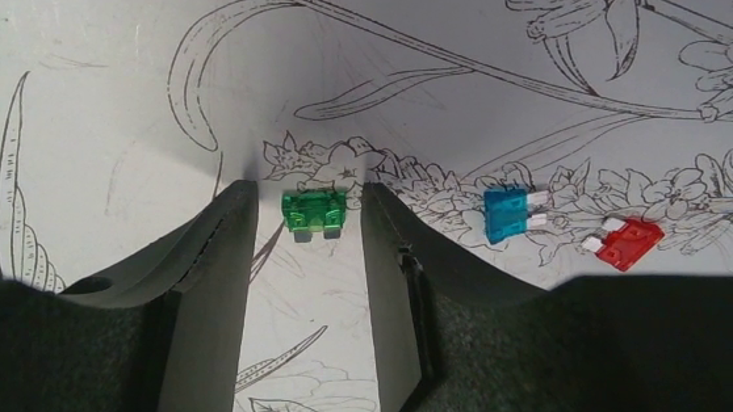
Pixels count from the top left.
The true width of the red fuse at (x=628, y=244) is 0.019 m.
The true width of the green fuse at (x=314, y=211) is 0.018 m.
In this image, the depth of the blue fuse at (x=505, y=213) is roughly 0.156 m.
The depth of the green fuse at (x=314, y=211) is 0.153 m.
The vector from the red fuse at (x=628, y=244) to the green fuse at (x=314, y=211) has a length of 0.103 m.
